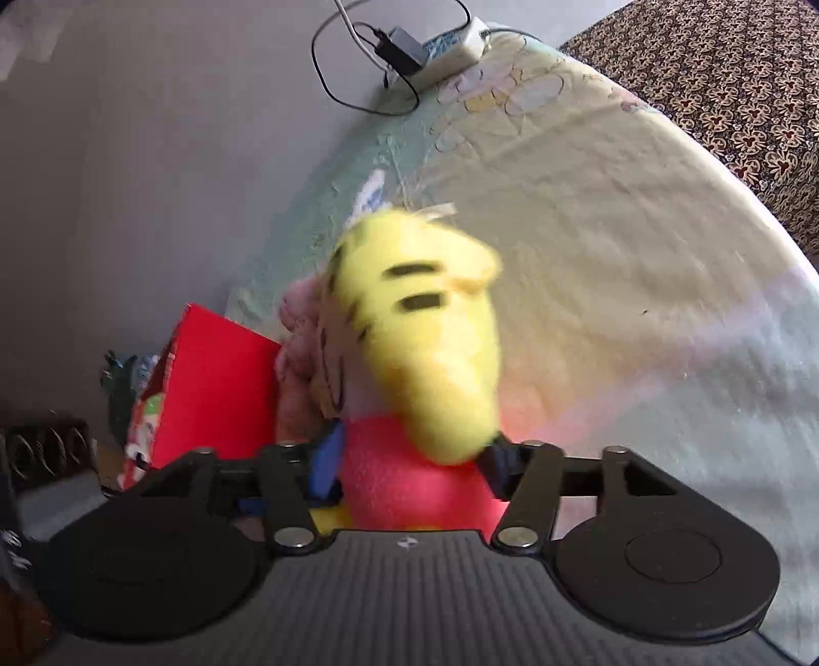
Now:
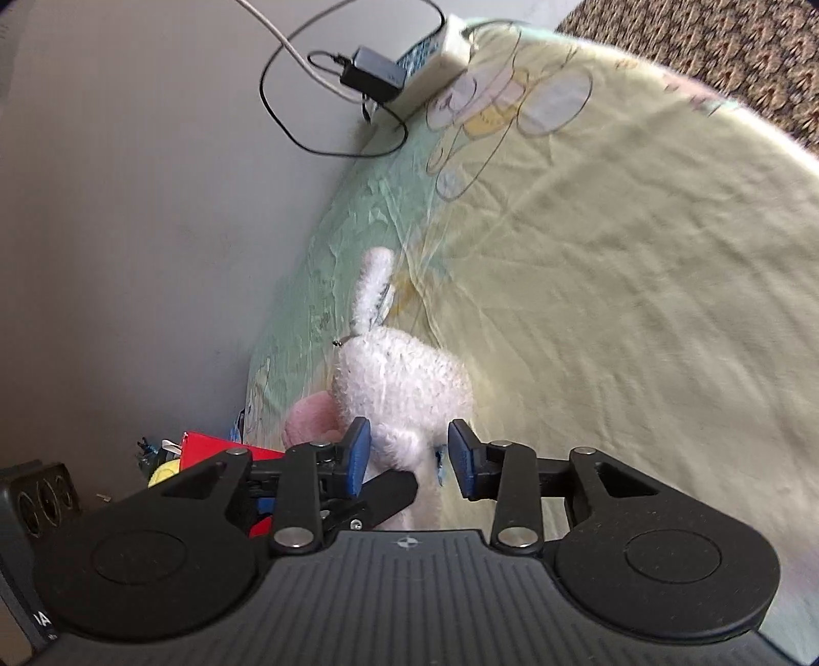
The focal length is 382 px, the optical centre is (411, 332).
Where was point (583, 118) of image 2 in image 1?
[548, 107]
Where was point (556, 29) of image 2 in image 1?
[561, 45]
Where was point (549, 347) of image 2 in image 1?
[496, 238]
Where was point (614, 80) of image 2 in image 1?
[577, 86]
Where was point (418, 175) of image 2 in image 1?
[422, 134]
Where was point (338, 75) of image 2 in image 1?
[373, 45]
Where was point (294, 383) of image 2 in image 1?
[281, 291]
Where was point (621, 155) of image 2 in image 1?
[565, 131]
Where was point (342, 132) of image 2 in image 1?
[364, 91]
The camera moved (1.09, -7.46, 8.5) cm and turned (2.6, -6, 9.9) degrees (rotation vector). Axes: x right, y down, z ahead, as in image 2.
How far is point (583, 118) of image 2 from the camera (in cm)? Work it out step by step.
Same point in image 1: (548, 107)
Lens distortion: too large to triangulate
Depth ≈ 18.6 cm
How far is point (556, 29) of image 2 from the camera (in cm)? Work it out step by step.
Same point in image 1: (561, 45)
Lens distortion: too large to triangulate
Depth ≈ 42.3 cm
